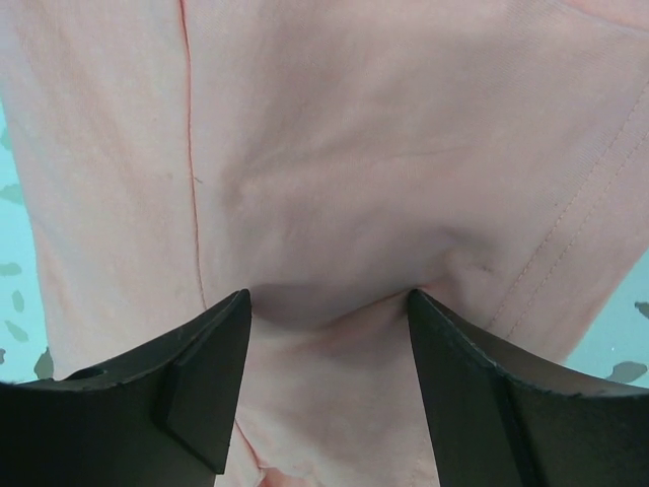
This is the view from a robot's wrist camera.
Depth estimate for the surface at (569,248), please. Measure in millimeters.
Around 133mm

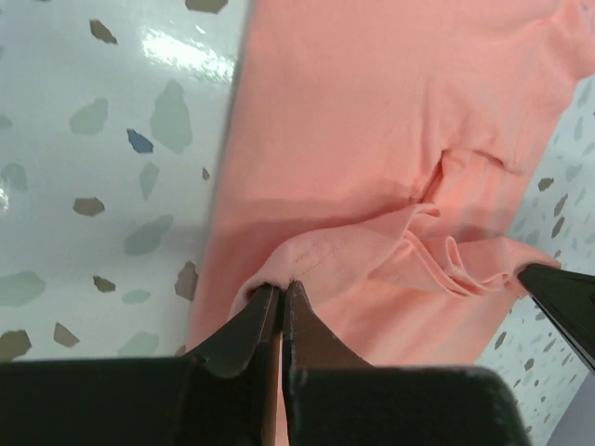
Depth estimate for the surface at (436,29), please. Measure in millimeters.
Around 177mm

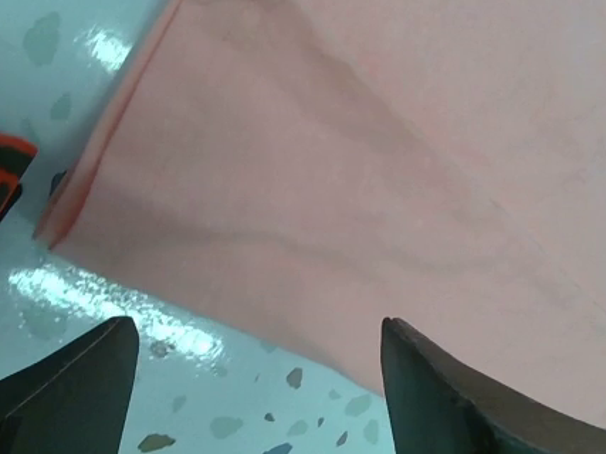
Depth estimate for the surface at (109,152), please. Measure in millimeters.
Around 185mm

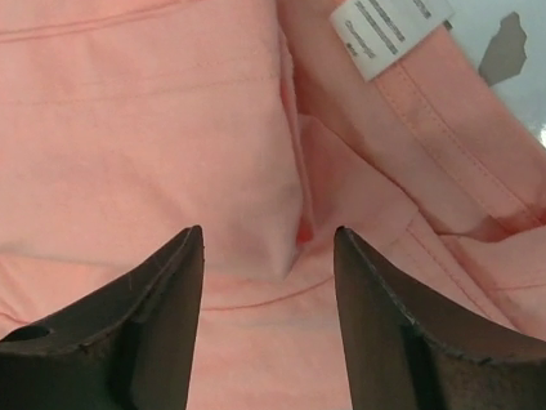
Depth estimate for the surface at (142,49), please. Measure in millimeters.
Around 178mm

